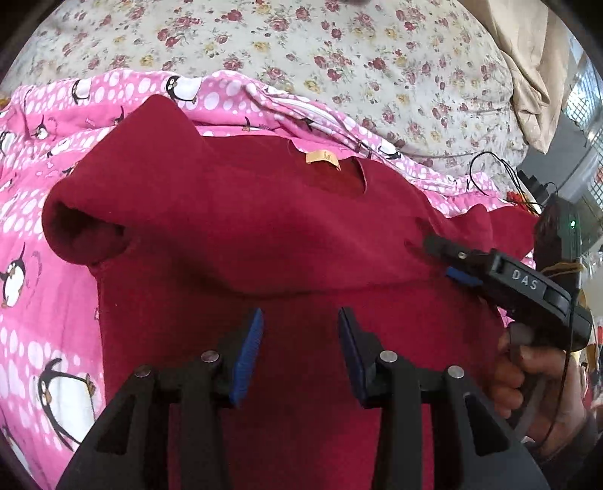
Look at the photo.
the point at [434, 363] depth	14.1cm.
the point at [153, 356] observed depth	9.4cm.
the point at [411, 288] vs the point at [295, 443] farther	The point at [411, 288].
